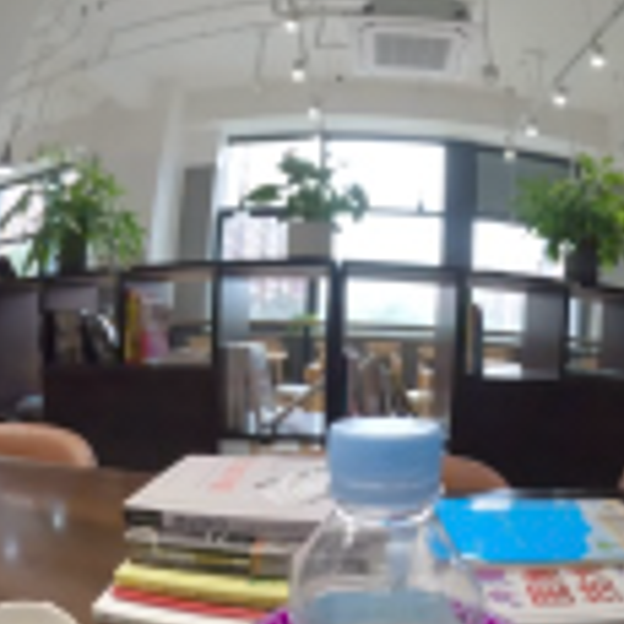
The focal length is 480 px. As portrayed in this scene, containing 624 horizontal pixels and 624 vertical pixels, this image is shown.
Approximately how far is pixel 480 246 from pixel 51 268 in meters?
5.322

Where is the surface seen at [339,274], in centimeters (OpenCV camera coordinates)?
(8.1, -12.0, 147.5)

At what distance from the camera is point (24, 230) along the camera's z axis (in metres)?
6.154

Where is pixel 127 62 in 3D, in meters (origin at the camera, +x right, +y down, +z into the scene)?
(-2.326, -3.181, 4.874)

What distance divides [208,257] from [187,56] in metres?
2.776

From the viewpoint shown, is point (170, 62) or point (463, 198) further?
point (463, 198)

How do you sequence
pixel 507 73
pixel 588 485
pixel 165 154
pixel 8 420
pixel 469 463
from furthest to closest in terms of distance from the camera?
pixel 165 154
pixel 507 73
pixel 8 420
pixel 588 485
pixel 469 463

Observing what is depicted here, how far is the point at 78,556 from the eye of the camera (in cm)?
41.8

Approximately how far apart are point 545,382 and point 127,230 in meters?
1.715

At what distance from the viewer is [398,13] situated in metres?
2.848

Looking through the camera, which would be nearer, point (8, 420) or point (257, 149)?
point (8, 420)

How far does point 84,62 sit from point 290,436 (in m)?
5.287

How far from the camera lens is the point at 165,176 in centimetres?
589.8

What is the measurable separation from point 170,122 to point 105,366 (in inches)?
205.48

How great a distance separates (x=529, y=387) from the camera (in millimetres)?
1411

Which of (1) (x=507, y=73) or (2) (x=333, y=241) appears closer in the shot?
(2) (x=333, y=241)

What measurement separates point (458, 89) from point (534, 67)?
1.139m

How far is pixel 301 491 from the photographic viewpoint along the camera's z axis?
0.441 meters

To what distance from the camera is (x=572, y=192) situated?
1.524 meters

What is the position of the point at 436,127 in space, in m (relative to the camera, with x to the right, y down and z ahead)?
(1.515, -2.477, 5.737)

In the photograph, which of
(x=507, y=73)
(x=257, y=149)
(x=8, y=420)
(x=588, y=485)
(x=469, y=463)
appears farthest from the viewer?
(x=257, y=149)

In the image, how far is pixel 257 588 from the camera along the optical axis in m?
0.326

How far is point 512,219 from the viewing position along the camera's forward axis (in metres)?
5.865
